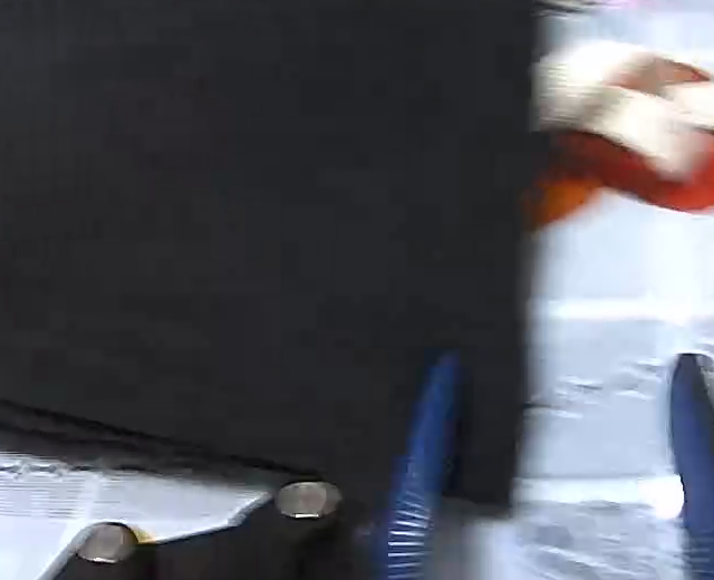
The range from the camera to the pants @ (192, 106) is 15 cm.
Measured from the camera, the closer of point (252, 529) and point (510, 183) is point (252, 529).
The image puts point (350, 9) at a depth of 15 cm.
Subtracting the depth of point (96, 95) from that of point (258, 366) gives -3 cm.
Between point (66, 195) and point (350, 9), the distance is 8 cm.
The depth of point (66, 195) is 15 cm.
